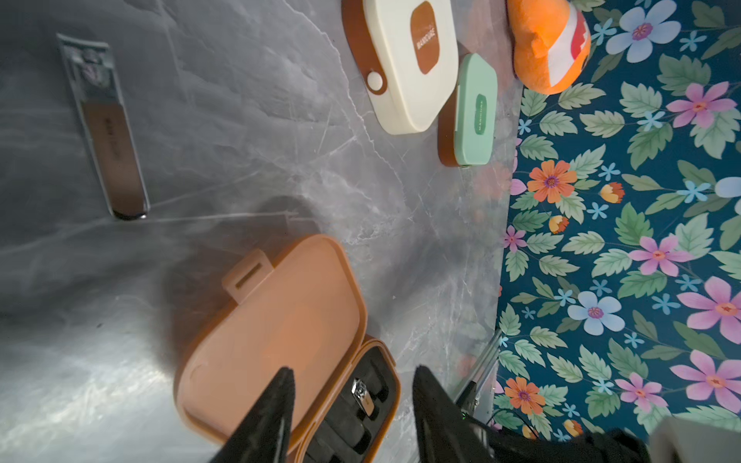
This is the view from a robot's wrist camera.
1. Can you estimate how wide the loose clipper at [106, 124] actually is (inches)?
0.6
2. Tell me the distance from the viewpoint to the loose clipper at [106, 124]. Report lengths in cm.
9.0
